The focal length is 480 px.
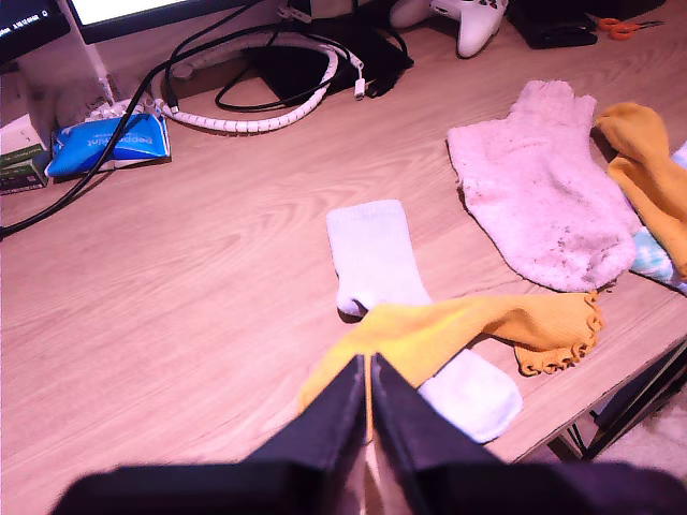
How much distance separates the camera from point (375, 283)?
391 millimetres

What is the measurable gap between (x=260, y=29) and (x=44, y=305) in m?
0.442

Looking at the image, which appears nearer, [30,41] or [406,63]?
[30,41]

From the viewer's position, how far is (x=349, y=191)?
0.473m

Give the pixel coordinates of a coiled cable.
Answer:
(248, 102)

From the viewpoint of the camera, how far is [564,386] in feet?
1.081

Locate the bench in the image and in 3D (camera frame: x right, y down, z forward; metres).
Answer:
(184, 323), at (-0.129, 0.047, 0.377)

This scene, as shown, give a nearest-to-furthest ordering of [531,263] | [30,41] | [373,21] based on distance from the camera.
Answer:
1. [531,263]
2. [30,41]
3. [373,21]

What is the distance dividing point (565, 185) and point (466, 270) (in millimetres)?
110

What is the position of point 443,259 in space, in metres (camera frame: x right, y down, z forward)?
(0.078, -0.004, 0.410)

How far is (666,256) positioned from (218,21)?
554 millimetres

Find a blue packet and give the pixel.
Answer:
(102,145)

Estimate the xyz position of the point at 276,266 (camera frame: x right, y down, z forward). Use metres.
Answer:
(-0.063, 0.003, 0.413)

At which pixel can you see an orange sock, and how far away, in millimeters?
(451, 327), 324 millimeters

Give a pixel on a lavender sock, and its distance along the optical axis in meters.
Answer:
(376, 263), 0.409 meters

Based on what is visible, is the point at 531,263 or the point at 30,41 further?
the point at 30,41

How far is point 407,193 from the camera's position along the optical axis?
468 mm

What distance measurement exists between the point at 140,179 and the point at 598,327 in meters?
0.439

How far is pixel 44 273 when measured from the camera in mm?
419

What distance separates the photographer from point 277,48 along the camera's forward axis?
650 millimetres

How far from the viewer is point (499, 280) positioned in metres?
0.392

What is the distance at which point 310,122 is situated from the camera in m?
0.555
